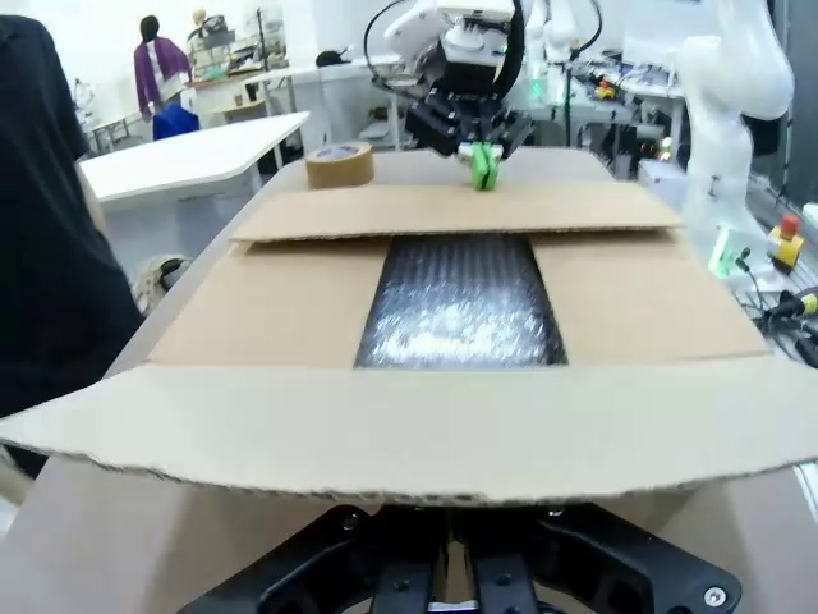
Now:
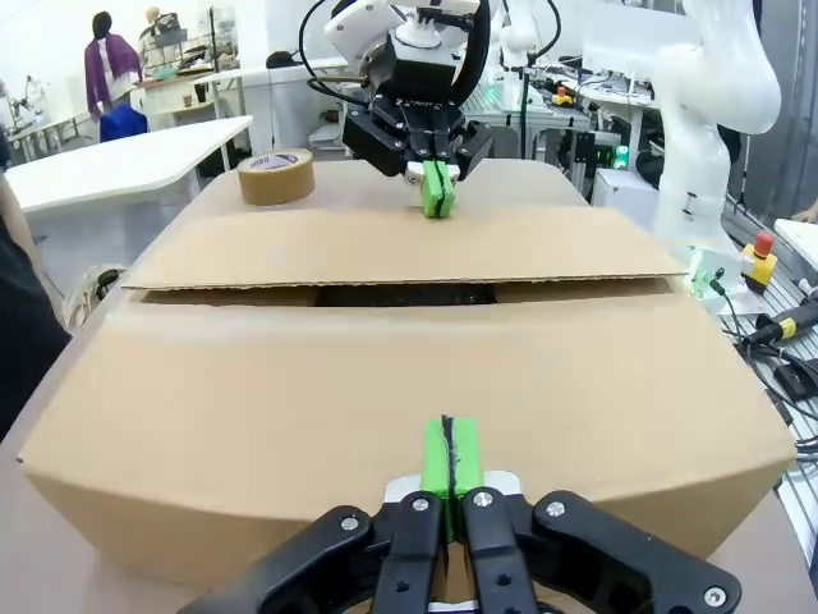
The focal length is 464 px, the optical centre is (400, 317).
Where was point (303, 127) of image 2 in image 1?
[354, 124]
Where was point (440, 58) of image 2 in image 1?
[483, 59]
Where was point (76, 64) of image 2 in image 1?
[124, 67]
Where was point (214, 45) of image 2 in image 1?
[262, 45]
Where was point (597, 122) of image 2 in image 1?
[641, 115]
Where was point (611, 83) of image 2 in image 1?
[651, 77]
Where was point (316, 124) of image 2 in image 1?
[365, 122]
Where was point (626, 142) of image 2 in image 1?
[668, 135]
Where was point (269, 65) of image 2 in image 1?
[318, 64]
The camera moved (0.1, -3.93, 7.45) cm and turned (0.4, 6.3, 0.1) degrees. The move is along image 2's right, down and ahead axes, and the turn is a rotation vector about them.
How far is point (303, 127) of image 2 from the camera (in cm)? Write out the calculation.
In image 1: (354, 124)
Lens distortion: too large to triangulate
Depth ≈ 434.6 cm
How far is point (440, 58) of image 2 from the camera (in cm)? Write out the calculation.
In image 1: (483, 59)
Lens distortion: too large to triangulate
Depth ≈ 35.6 cm
